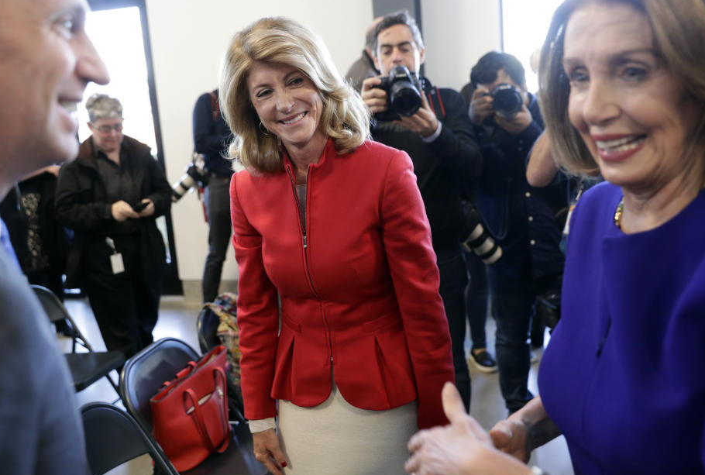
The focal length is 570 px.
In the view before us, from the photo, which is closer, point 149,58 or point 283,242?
point 283,242

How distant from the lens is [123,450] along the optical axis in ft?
5.12

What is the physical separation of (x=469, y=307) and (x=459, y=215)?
130 cm

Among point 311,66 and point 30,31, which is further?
point 311,66

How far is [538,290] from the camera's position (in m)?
2.28

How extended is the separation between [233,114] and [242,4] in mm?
3571

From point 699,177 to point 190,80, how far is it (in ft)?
15.2

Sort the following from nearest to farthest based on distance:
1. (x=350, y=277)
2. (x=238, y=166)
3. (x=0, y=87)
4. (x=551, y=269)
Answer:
(x=0, y=87) → (x=350, y=277) → (x=551, y=269) → (x=238, y=166)

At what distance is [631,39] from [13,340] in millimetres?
798

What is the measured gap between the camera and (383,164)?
1.35m

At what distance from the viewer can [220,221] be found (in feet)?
14.1

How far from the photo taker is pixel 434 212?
2151 millimetres

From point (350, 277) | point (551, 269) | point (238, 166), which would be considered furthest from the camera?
point (238, 166)

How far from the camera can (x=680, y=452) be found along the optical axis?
74cm

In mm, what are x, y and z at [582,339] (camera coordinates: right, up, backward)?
(374, -166, -923)

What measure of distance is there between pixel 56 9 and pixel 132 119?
508 centimetres

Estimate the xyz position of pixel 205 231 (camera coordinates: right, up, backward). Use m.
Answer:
(-1.31, 0.05, -5.09)

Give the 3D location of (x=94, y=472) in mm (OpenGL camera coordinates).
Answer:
(-672, -613, -1494)

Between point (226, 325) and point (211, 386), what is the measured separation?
1.22ft

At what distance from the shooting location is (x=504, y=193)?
232cm

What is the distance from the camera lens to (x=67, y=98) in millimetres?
569

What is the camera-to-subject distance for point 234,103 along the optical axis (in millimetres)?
1480

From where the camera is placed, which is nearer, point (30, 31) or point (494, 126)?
point (30, 31)
